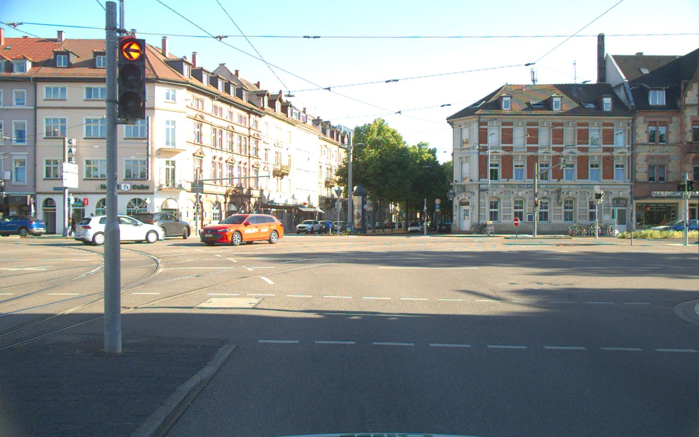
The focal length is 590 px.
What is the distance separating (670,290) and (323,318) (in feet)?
26.9

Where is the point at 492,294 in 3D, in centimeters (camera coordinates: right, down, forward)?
(272, 150, 1161)

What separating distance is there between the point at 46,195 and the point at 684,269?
56.2m

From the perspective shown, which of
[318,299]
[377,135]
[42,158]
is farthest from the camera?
[377,135]

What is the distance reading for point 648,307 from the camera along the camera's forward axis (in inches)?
400

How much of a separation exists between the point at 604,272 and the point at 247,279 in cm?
976

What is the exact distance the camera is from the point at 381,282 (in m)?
13.2

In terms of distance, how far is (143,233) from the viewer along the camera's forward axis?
30111 millimetres

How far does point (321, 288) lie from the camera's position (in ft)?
38.6

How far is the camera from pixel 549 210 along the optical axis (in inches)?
2294

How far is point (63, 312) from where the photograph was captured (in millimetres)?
8719

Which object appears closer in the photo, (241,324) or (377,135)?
(241,324)

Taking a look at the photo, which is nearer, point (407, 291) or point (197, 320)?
point (197, 320)

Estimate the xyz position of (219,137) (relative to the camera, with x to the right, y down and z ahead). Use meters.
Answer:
(-15.32, -8.38, 66.47)

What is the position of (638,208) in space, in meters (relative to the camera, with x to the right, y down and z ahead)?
(28.21, -0.63, 58.66)

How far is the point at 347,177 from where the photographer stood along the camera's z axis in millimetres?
69201

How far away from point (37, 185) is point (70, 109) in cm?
781

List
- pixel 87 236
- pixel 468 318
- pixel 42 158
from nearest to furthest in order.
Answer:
1. pixel 468 318
2. pixel 87 236
3. pixel 42 158

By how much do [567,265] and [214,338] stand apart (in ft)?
45.3

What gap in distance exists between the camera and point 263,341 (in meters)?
7.01

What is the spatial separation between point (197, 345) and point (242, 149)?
218 ft

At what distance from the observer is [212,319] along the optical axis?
8055 millimetres

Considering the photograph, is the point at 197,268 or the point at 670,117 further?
the point at 670,117
